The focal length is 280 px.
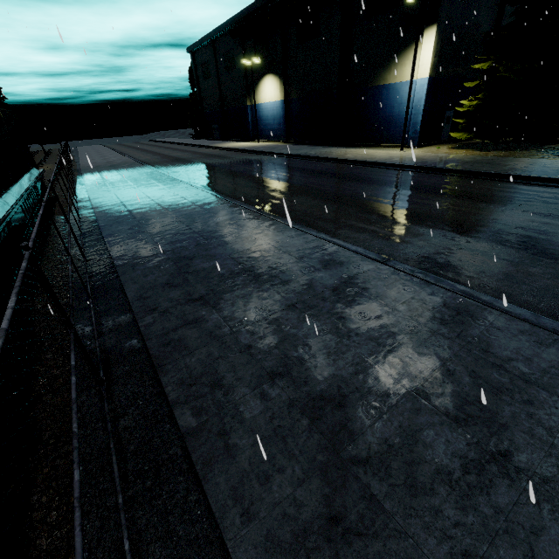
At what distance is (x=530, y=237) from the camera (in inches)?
303

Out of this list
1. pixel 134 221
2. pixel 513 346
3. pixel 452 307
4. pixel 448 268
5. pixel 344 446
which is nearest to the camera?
pixel 344 446

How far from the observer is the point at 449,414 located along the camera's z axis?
3.16 metres

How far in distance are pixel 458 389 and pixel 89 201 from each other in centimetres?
1764

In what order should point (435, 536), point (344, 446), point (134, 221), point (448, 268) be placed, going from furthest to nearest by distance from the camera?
point (134, 221) > point (448, 268) > point (344, 446) > point (435, 536)

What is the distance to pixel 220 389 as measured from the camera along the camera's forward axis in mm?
3652

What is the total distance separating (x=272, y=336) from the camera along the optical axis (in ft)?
14.7

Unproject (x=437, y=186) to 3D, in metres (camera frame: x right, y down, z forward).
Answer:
(7.44, -4.39, 13.19)

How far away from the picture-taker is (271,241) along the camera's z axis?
794 cm

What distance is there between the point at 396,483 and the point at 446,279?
415cm

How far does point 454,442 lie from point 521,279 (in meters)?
4.80

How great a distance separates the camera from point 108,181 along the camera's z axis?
1912 centimetres

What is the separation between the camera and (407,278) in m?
5.75

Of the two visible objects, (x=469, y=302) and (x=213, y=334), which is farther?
(x=469, y=302)

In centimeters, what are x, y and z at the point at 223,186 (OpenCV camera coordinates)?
(-331, -547, 1642)

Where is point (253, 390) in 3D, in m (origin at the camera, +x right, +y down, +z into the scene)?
(-0.33, 1.44, 3.61)

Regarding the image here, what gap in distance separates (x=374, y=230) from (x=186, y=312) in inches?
252

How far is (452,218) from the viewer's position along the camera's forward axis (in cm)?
932

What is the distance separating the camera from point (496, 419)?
307 centimetres

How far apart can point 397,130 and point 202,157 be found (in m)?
20.2

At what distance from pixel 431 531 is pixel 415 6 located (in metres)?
32.3

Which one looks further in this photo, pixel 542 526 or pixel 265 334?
pixel 265 334

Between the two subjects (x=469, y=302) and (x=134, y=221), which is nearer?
(x=469, y=302)
